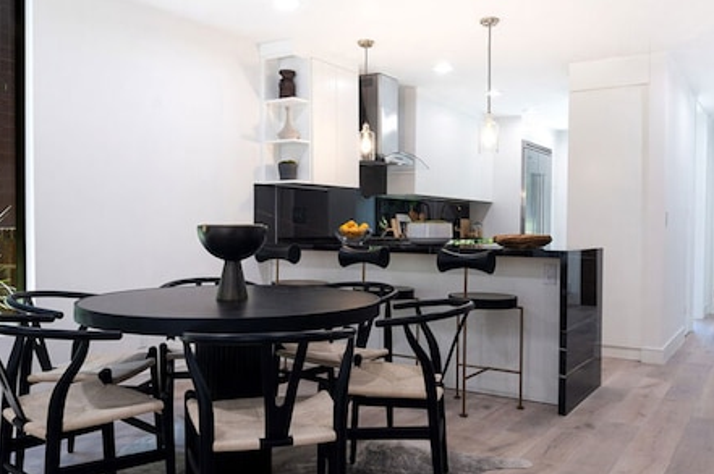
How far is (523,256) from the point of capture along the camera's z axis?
3849mm

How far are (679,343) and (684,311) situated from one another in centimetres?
57

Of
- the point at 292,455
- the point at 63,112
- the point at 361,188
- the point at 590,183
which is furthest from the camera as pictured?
the point at 361,188

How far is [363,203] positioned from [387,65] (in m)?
1.38

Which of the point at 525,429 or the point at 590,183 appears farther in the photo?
the point at 590,183

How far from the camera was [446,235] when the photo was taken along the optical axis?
7038 millimetres

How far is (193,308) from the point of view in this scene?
2277 mm

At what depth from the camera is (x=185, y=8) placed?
437 cm

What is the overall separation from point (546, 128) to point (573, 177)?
3.69 meters

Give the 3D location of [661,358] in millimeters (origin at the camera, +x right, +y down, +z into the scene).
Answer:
(2382, 950, 5075)

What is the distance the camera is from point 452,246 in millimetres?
4115

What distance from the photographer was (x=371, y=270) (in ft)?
15.0

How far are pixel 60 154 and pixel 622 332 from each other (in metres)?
4.28

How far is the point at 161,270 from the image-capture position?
14.6 feet

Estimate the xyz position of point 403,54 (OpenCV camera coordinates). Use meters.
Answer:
(0.39, -1.49, 5.36)

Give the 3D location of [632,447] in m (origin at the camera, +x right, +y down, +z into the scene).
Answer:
(1.34, 1.02, 3.15)

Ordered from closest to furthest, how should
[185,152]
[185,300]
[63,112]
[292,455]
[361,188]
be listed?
[185,300]
[292,455]
[63,112]
[185,152]
[361,188]

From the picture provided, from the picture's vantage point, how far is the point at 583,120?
5431 millimetres

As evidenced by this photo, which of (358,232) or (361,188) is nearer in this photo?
(358,232)

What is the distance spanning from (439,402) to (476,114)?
571 cm

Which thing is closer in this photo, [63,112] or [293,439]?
[293,439]

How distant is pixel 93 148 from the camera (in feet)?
13.2

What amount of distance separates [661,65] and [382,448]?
3791mm
